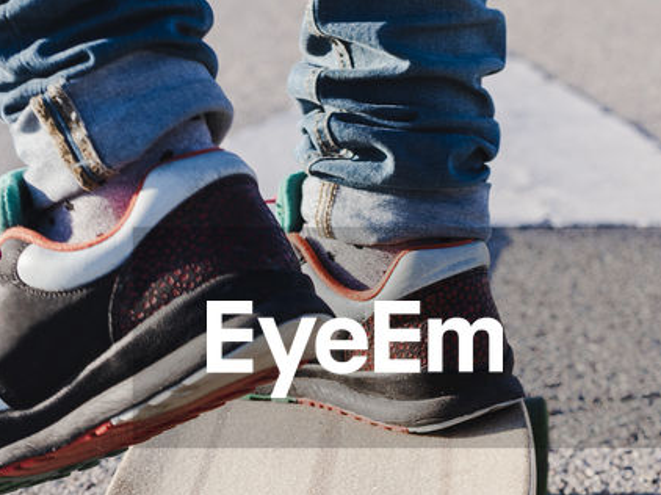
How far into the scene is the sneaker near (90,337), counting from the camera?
1.462 m
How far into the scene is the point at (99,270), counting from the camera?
1.454 m
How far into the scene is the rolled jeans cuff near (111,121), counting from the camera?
1.441 m
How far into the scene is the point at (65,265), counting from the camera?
1.462 m
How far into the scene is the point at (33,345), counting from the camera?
1.471 m
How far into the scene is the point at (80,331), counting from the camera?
1.462 m
